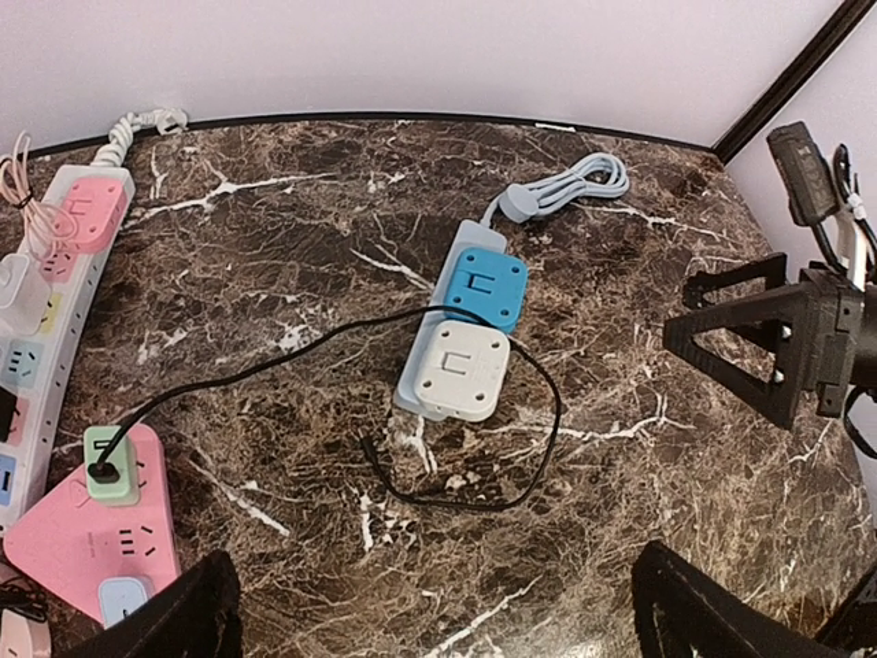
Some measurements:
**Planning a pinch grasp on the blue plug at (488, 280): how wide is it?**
5.7 centimetres

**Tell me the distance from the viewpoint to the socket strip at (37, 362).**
25.2 centimetres

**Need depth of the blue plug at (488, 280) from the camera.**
35.1 centimetres

